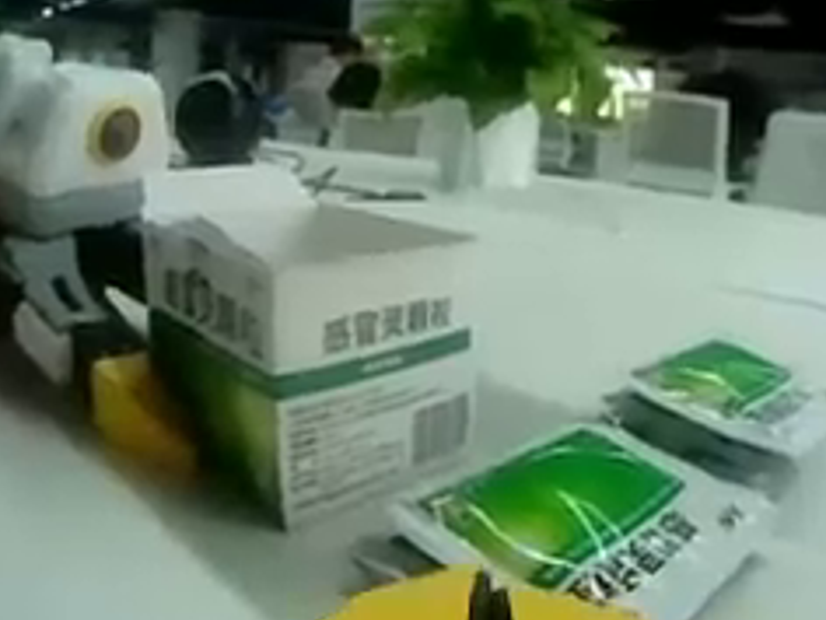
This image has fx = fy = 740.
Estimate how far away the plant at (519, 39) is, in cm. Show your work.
Actual size ≈ 29.6 cm
Edge pixels: (386, 72), (600, 20)
Size in pixels = √((600 - 386)² + (72 - 20)²) = 220 px
Distance from the camera = focal length · actual size / size in pixels = 740 · 29.6 / 220 = 99.6 cm
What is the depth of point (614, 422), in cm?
24.1
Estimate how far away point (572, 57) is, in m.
0.963
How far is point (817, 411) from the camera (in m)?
0.236
